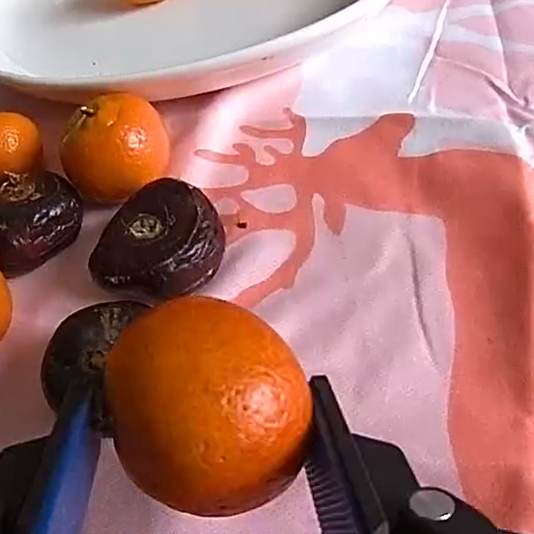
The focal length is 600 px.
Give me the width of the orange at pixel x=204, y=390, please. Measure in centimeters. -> The orange at pixel x=204, y=390: about 3.6 cm.
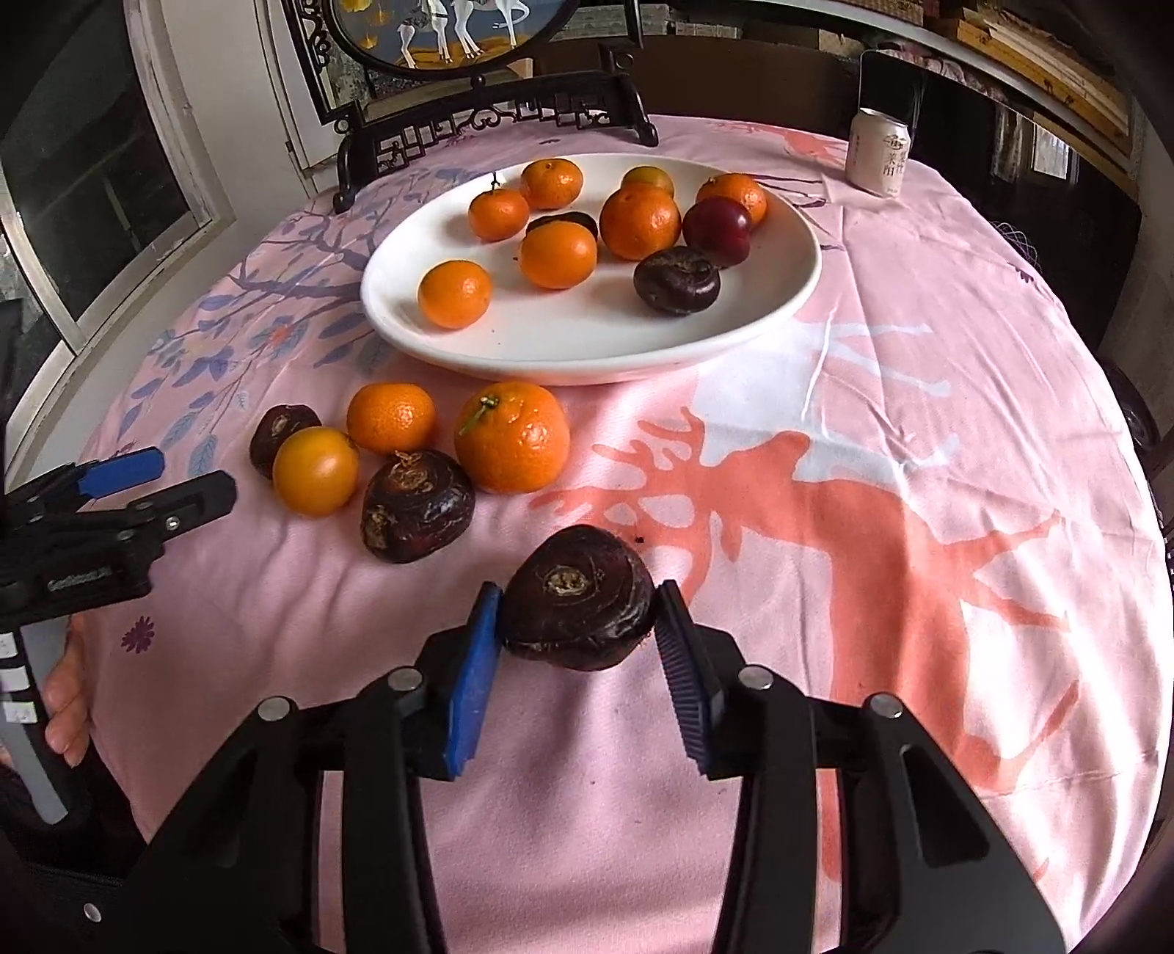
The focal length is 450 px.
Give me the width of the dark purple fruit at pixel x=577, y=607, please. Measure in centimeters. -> The dark purple fruit at pixel x=577, y=607: about 3.8 cm.
